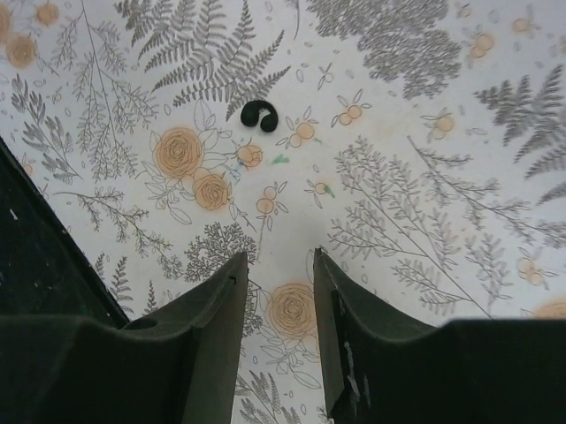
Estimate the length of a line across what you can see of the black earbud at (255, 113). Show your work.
Real size ≈ 2.6 cm
Endpoints: (242, 109), (277, 120)
Size in pixels = √((277 − 242)² + (120 − 109)²) = 37 px
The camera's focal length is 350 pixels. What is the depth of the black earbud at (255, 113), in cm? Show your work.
Depth = focal length × real size / size in pixels = 350 × 2.6 / 37 = 24.6 cm
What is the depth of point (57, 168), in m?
0.28
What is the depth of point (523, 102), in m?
0.22
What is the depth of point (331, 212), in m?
0.24
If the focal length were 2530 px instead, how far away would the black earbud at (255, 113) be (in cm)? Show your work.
Depth = focal length × real size / size in pixels = 2530 × 2.6 / 37 = 177.8 cm
